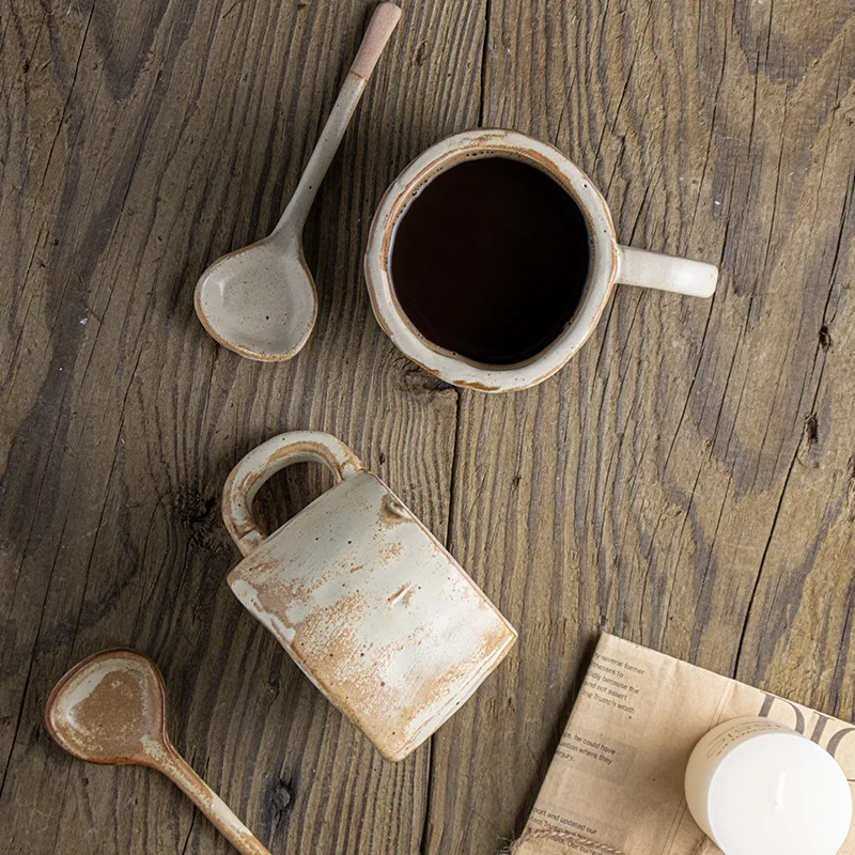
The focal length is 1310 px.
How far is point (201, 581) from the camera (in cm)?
49.7
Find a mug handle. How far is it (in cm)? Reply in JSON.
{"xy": [269, 467], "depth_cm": 47.8}
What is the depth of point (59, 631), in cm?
49.4
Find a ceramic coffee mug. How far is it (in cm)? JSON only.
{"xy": [593, 291], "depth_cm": 43.8}
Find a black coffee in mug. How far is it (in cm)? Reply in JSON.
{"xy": [492, 259], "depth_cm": 46.0}
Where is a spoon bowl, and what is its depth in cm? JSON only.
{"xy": [259, 301], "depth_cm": 48.6}
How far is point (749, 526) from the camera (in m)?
0.502
